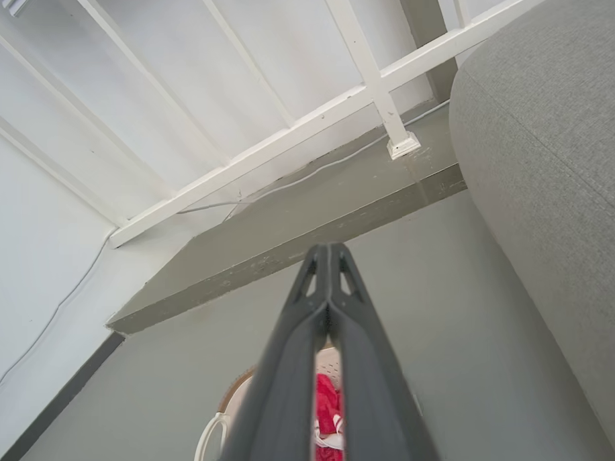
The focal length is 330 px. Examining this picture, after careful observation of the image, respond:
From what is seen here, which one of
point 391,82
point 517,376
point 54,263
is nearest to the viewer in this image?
point 517,376

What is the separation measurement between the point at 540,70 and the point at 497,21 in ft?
1.341

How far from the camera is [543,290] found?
0.288 metres

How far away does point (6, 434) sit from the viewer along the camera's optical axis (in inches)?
35.19

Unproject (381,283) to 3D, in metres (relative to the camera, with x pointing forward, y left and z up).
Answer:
(0.622, -0.139, -0.101)

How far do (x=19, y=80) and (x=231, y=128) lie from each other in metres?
0.500

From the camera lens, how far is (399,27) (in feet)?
2.628

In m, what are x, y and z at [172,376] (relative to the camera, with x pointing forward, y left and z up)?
(0.784, 0.316, -0.344)

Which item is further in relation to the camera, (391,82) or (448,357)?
(391,82)

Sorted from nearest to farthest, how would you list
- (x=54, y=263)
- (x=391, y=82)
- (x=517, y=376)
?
1. (x=517, y=376)
2. (x=391, y=82)
3. (x=54, y=263)

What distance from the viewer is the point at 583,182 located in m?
0.208

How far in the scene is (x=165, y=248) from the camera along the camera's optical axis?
1.046 meters

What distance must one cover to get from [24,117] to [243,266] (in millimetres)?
625

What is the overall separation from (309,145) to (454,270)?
1.850ft

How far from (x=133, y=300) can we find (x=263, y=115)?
2.212ft

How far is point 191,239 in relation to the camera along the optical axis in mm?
1079

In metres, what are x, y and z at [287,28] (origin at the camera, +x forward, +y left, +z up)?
(0.806, 0.050, 0.498)

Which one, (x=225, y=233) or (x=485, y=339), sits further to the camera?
(x=225, y=233)

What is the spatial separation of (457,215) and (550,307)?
36.4 cm

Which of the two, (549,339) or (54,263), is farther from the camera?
(54,263)

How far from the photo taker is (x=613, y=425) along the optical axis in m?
0.229

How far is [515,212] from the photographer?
11.30 inches

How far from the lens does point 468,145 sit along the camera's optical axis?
1.226ft
